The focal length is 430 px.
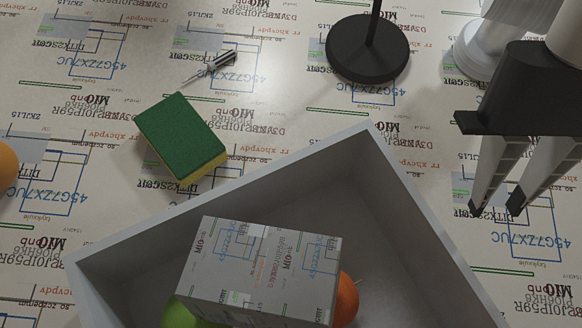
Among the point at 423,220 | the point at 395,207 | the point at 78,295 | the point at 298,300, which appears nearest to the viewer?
the point at 298,300

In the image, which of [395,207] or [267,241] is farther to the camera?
[395,207]

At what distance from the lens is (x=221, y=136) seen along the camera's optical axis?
1.769ft

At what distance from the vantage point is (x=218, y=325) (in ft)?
1.276

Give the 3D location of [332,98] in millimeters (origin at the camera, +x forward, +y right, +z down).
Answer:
(569, 55, -86)

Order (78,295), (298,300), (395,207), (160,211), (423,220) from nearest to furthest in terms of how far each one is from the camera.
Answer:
(298,300) < (78,295) < (423,220) < (395,207) < (160,211)

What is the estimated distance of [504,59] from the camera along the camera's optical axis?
0.272 m

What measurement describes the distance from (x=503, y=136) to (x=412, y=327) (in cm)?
24.4

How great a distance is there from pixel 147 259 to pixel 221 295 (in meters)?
0.143

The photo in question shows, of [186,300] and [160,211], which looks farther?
[160,211]

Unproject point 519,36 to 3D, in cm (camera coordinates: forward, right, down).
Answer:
(53.0, 28.2, -15.7)

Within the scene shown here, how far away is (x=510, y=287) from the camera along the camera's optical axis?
0.476 m

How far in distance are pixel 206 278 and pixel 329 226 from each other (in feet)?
0.643

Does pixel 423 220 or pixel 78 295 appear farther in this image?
pixel 423 220

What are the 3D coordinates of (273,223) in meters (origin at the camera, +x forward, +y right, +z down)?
(0.493, -0.020, 0.068)

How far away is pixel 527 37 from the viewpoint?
624 mm

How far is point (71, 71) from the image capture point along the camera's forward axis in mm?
570

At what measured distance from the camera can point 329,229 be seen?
0.492m

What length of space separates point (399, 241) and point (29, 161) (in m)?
0.442

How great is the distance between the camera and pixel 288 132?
0.545 metres

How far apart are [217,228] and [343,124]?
0.257 metres

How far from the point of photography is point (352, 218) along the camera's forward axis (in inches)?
19.64

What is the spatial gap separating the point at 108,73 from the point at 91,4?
0.413 feet
